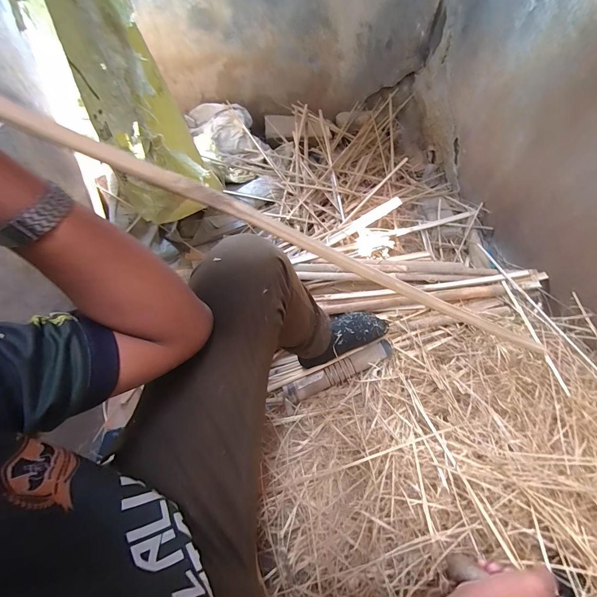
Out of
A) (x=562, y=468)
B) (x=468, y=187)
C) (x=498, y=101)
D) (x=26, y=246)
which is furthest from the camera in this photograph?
(x=468, y=187)

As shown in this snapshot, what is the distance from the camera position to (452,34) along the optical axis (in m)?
0.981

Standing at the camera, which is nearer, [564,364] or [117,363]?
[117,363]

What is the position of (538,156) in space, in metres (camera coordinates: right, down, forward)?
(0.664, -0.395, 0.785)

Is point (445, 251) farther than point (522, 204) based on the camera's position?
Yes

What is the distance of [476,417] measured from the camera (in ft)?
2.192

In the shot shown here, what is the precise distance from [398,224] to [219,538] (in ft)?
3.310

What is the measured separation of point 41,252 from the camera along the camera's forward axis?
0.774 feet

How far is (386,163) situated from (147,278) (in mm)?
1227

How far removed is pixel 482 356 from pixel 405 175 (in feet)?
2.662

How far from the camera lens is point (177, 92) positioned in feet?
3.896

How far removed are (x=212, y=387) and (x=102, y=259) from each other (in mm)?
195

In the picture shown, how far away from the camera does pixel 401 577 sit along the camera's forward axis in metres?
0.525

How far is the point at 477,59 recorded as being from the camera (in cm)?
92.1

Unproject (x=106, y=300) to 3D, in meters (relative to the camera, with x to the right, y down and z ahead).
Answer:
(-0.160, -0.001, 0.273)

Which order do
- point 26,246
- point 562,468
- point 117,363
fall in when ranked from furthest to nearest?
1. point 562,468
2. point 117,363
3. point 26,246

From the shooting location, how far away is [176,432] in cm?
37.7

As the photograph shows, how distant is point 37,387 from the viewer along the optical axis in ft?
0.807

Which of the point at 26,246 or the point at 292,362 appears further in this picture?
the point at 292,362

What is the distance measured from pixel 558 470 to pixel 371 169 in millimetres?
1064

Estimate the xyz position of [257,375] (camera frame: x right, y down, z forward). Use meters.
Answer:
(-0.048, 0.092, 0.399)

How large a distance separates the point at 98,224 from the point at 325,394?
2.090 feet

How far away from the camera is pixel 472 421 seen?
2.199 feet
